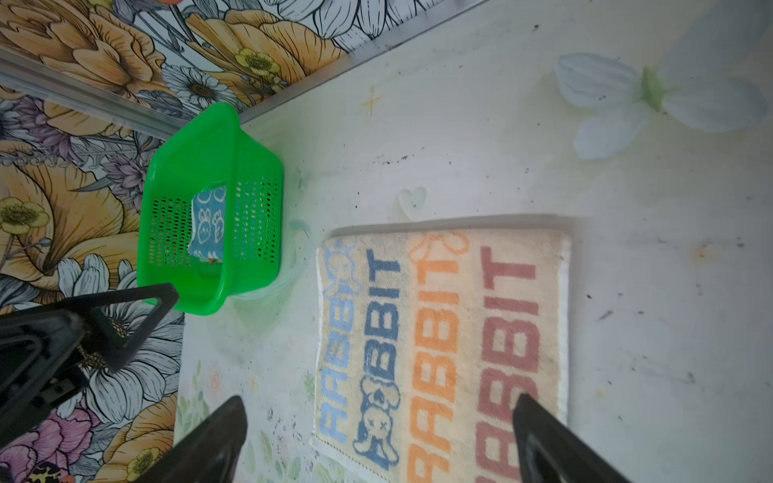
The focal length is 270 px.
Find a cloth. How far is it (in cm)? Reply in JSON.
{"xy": [444, 307], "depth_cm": 25.6}
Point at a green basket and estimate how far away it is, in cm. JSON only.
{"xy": [210, 156], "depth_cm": 47.1}
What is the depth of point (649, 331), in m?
0.174
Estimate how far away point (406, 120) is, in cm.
29.7
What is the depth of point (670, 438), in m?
0.165
